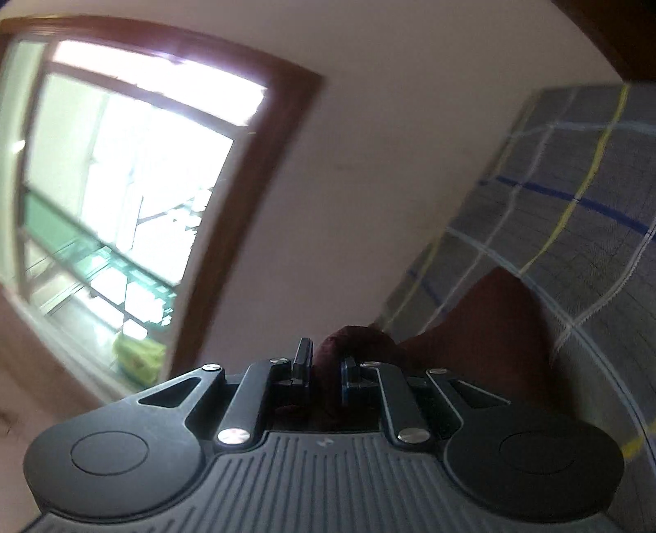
Input: Am I right that the spot at x=467, y=167 is closer to the camera than the spot at x=571, y=285, or not? Reply YES or NO.
Output: NO
Input: How far from the camera would you say the spot at x=458, y=201 is?
Output: I'd say 17.8 in.
Input: what depth is the spot at x=309, y=504 at
Output: I'd say 1.6 in.
